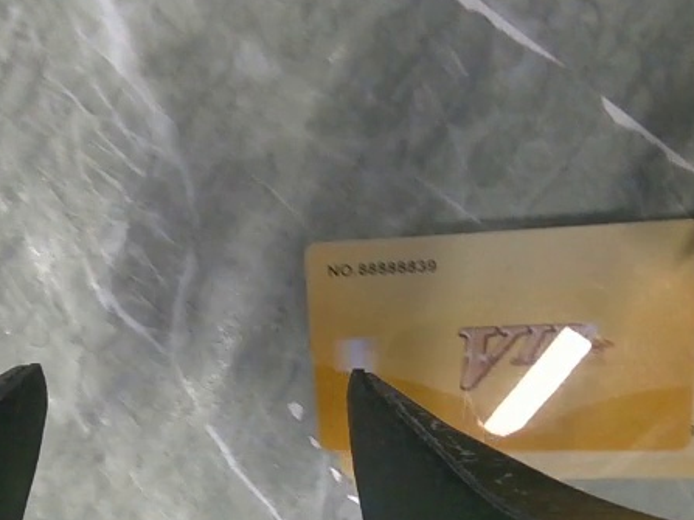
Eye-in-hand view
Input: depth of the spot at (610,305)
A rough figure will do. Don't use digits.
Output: six inches
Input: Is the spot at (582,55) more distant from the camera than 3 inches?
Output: yes
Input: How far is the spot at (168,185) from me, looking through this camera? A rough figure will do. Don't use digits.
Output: six inches
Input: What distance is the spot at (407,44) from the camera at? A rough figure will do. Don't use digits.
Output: six inches
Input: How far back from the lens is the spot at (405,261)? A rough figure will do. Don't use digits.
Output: six inches
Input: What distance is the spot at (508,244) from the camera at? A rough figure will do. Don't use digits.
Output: six inches
